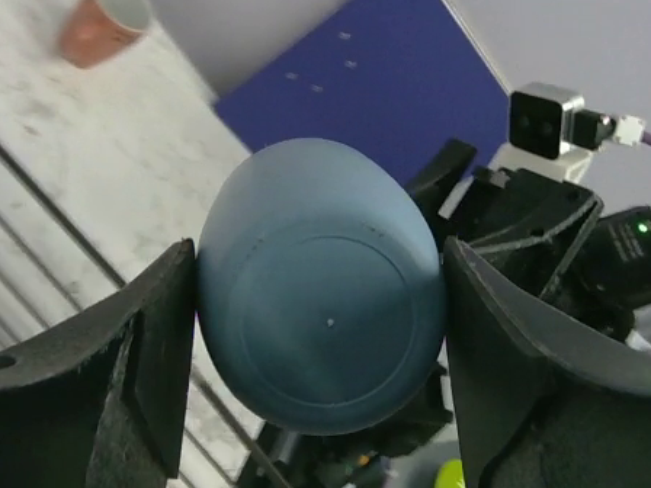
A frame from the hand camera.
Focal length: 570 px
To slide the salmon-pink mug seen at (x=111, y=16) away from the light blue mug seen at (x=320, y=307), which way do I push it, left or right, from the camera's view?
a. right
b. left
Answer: b.
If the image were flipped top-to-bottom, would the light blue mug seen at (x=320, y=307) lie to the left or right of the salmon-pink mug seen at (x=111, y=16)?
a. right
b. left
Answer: a.
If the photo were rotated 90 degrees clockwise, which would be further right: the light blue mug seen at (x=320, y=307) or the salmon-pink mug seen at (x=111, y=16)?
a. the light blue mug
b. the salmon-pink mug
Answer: b.
